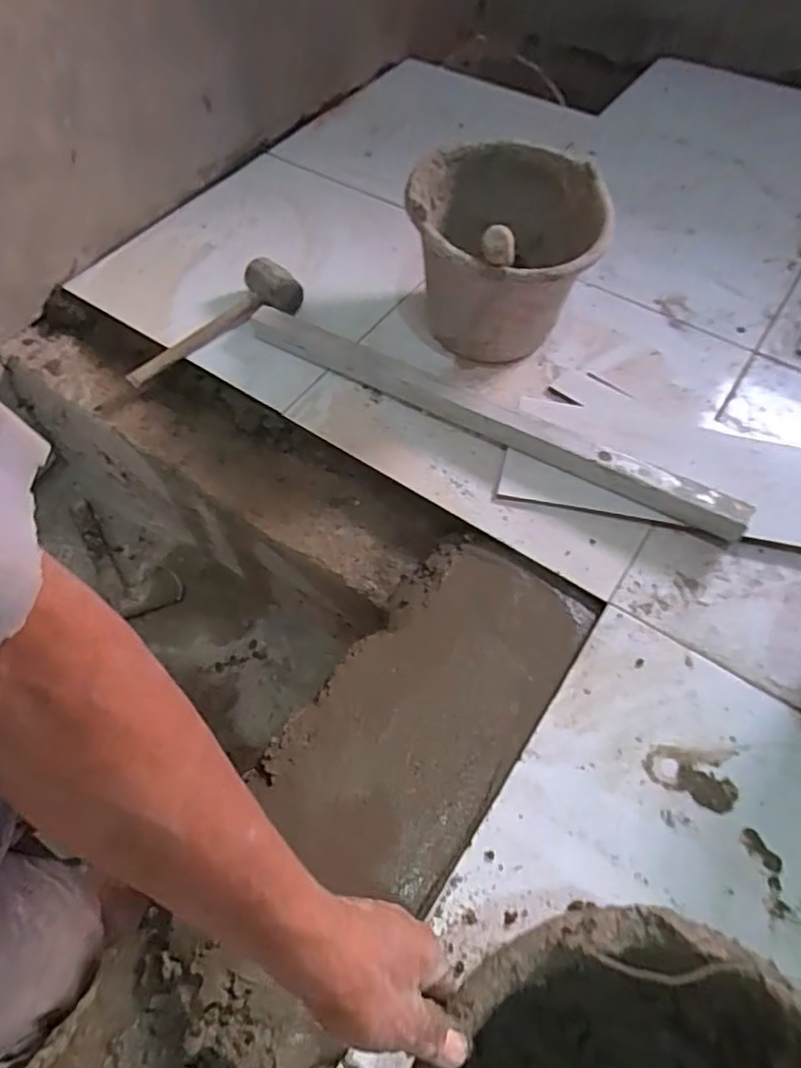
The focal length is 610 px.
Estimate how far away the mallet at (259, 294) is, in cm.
91.7
